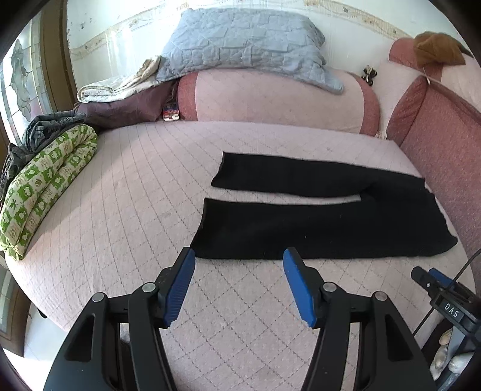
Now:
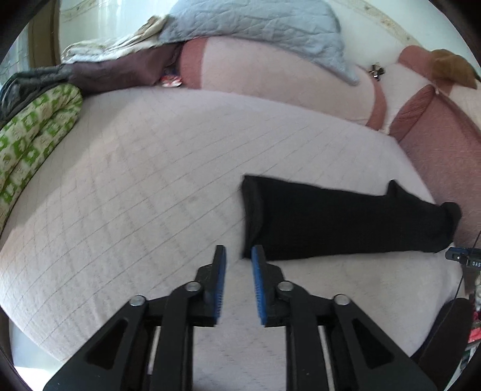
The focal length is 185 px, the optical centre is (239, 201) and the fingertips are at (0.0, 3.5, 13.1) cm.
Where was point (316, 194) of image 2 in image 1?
[267, 208]
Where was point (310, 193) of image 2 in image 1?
[259, 208]
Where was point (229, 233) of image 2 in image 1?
[189, 238]
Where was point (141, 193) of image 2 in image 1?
[134, 210]
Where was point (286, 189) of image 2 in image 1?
[233, 207]
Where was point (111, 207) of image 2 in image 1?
[113, 219]
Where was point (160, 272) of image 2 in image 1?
[136, 263]
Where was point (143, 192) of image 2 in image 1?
[135, 209]
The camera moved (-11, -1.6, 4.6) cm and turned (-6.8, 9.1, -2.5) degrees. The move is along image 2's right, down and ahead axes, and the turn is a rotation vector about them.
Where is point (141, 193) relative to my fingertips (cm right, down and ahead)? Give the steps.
In image 1: (134, 210)
Lens distortion: too large to triangulate
Depth by eye ≈ 22.6 cm
Right of the camera ≈ -13.3 cm
Down from the camera ≈ -1.1 cm
From the fingertips = (right, down, depth) − fingertips = (-13.3, -1.1, 22.6) − (0.0, 3.5, 13.1) = (-13.3, -4.6, 9.5) cm
Between the fingers? no
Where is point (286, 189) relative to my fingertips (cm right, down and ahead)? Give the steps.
In image 1: (233, 207)
Lens distortion: small
Without the rotation = (233, 207) rotated by (6.8, -9.1, 2.5) degrees = (203, 184)
Parallax in x = 203 − 286 = -83 px
Pixels from centre = 203 − 239 = -36 px
Depth = (focal length × move right − pixels from centre × move ahead) ÷ parallax = (185 × (-11) − (-36) × 4.6) ÷ (-83) = (-2035 − (-165.6)) ÷ (-83) = -1869.4 ÷ (-83) = 22.5 cm
Right of the camera ≈ 5.9 cm
Down from the camera ≈ -1.5 cm
From the fingertips = (right, down, depth) − fingertips = (5.9, -1.5, 22.5) − (0.0, 3.5, 13.1) = (5.9, -5.0, 9.4) cm
Between the fingers? no
